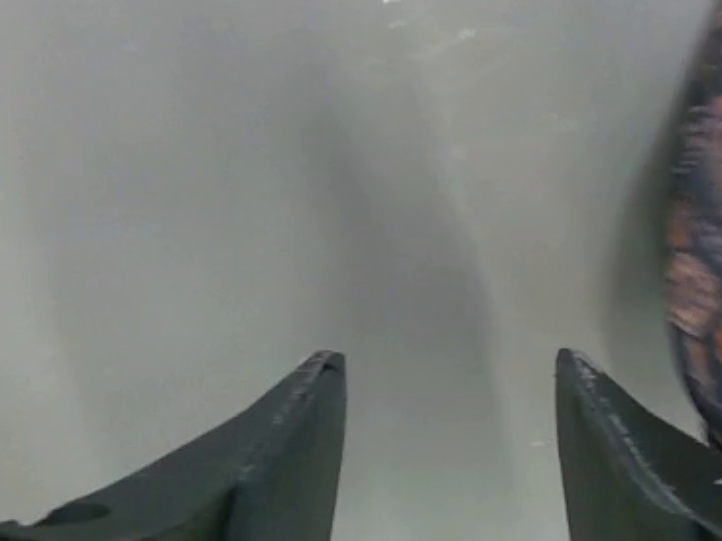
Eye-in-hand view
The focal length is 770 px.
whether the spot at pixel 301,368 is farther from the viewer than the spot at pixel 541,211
nope
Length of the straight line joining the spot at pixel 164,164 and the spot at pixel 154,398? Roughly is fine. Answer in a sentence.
distance from the spot at pixel 164,164 to the spot at pixel 154,398 is roughly 55 millimeters
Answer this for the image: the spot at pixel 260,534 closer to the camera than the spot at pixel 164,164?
yep
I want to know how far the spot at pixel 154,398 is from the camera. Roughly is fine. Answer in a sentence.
The camera depth at the spot at pixel 154,398 is 187 millimeters.
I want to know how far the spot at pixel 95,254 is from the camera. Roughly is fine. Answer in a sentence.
Looking through the camera, the spot at pixel 95,254 is about 184 millimeters away.
